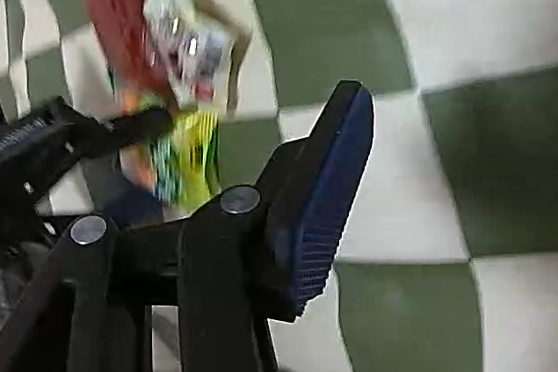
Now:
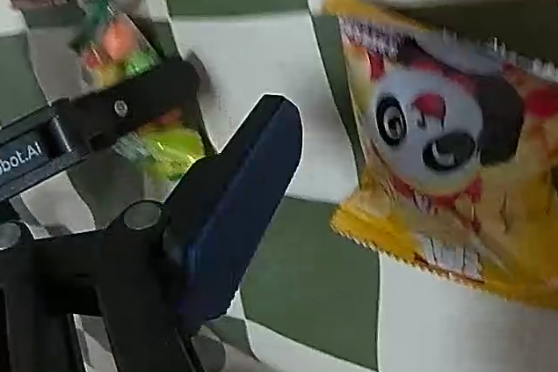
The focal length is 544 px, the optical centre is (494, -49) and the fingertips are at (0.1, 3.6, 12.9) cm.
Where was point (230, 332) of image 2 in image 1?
out of view
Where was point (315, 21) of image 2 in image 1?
[424, 97]
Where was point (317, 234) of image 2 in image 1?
[419, 298]
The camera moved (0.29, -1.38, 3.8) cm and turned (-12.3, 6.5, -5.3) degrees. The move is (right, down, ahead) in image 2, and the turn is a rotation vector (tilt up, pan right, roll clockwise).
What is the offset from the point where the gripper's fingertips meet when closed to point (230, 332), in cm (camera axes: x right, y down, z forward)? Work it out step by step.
In image 1: out of view, so can't triangulate
Estimated depth ≈ 22.6 cm
Right of the camera ≈ -15.2 cm
Down from the camera ≈ 21.9 cm
From the fingertips = (right, down, depth) - fingertips = (-15.2, 21.9, 22.6) - (0.1, 3.6, 12.9) = (-15.3, 18.3, 9.7) cm
Between the fingers? no
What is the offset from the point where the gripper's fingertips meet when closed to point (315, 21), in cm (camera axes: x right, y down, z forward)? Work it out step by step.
In image 1: (424, 97)
Lens distortion: small
With the camera's turn undone = (424, 97) rotated by (12.3, -6.5, 5.3) degrees = (355, -31)
Parallax in y = -31 - 21 = -52 px
Pixels from centre = -31 - (-49) = 18 px
Depth = (focal length × move down - pixels from centre × move ahead) / parallax = (544 × (-1.38) - 18 × 3.8) / (-52) = (-750.72 - 68.4) / (-52) = -819.12 / (-52) = 15.8 cm
Right of the camera ≈ -5.4 cm
Down from the camera ≈ 2.1 cm
From the fingertips = (right, down, depth) - fingertips = (-5.4, 2.1, 15.8) - (0.1, 3.6, 12.9) = (-5.5, -1.5, 2.9) cm
Between the fingers? no
